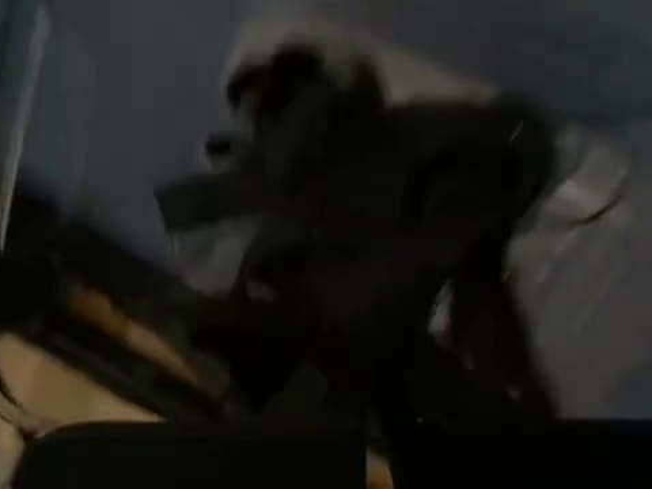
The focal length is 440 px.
Q1. The surface at 40,276 further away than the surface at 571,212? (Y/N)
A1. Y

Q2. What's the z-distance of the surface at 626,370 from the camera in millimeters?
A2. 200

Q3. dist the surface at 42,414 to the surface at 103,22 in millimeters?
A3. 240

Q4. From where this photo was taken, how far away is the surface at 535,116 in millimeters?
A4. 181

Q5. Please tell me the depth of the surface at 557,52 as seen from the camera. In millimeters, please.
A5. 174

